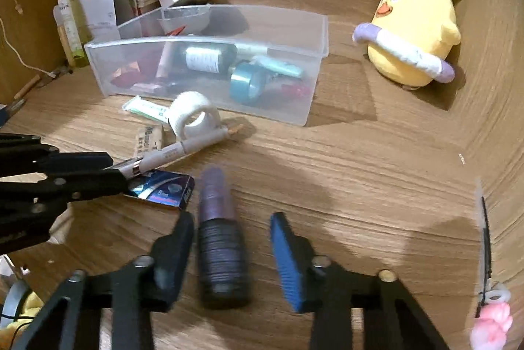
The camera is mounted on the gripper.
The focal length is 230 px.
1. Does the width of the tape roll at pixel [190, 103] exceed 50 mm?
no
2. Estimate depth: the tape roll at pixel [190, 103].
162 mm
